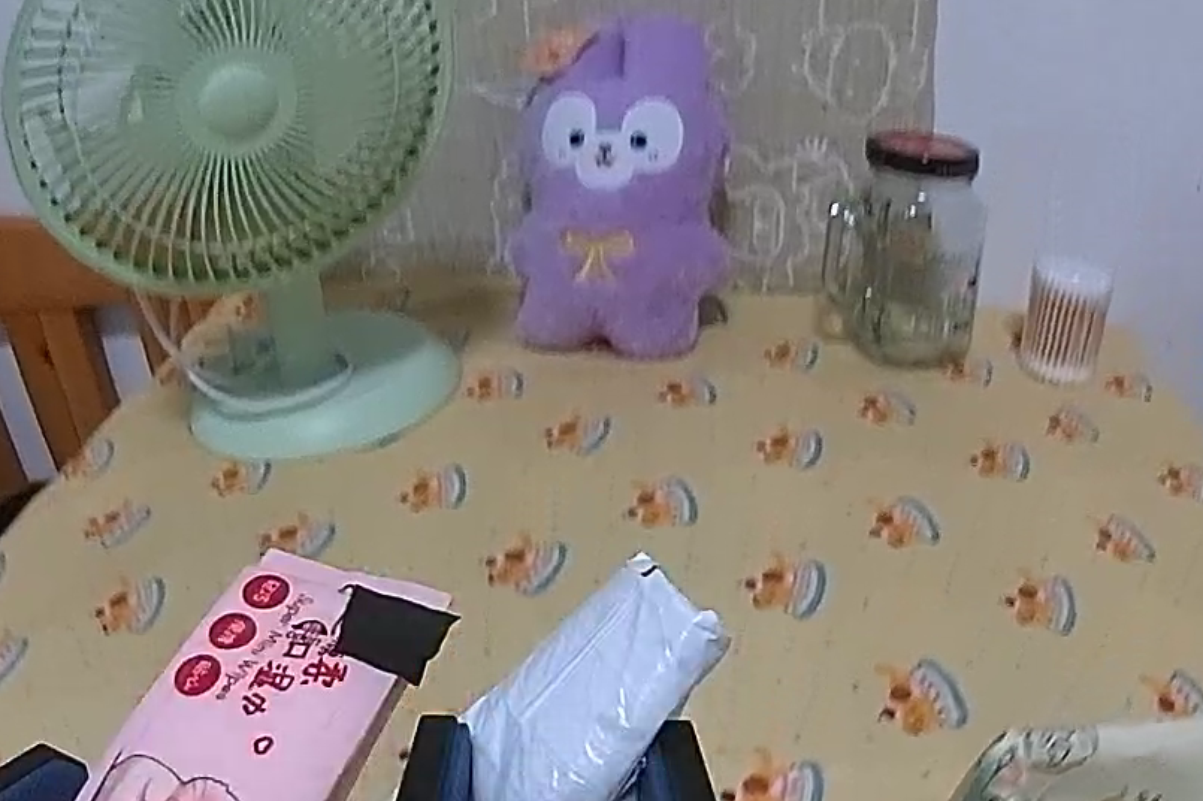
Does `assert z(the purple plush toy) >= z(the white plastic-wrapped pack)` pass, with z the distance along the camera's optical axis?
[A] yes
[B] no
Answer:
A
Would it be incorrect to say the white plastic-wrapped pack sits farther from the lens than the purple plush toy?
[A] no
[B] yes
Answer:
B
